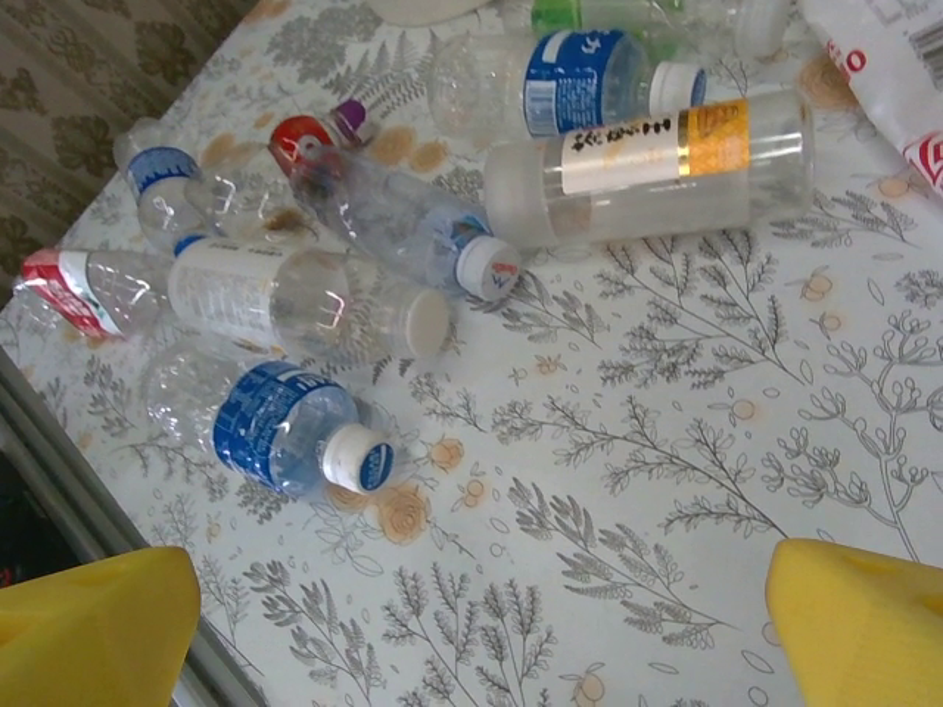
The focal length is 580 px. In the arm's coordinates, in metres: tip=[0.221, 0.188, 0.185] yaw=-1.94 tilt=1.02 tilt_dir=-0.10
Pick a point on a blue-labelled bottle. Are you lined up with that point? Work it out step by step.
Blue-labelled bottle: pixel (280, 429)
Going straight down, the gripper lands at: (652, 636)
Error right in the picture ≈ -0.151 m
Error up in the picture ≈ 0.095 m
Picture right, in the arm's axes = (cos(yaw), sin(yaw)) = (cos(-1.94), sin(-1.94)) = (-0.361, -0.933)
Picture up, in the arm's axes = (-sin(yaw), cos(yaw)) = (0.933, -0.361)
Move = error right × picture right + error up × picture up = -0.151 × (-0.361, -0.933) + 0.095 × (0.933, -0.361) = (0.143, 0.107) m
New position = tip + move = (0.221, 0.188) + (0.143, 0.107) = (0.364, 0.295) m
Length of the move = √(0.143² + 0.107²) = 0.179 m
Lined up (within 0.02 m)? 0.179 ≥ 0.02, so no
